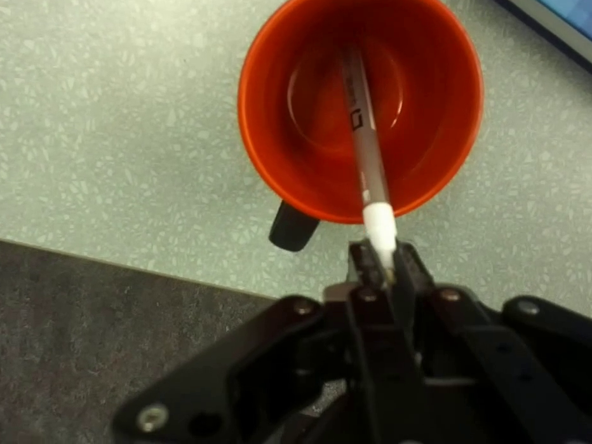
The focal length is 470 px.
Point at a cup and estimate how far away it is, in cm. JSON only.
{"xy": [392, 20], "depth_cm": 18.6}
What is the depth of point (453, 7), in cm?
23.5
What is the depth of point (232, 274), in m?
0.285
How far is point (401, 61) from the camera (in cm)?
22.3
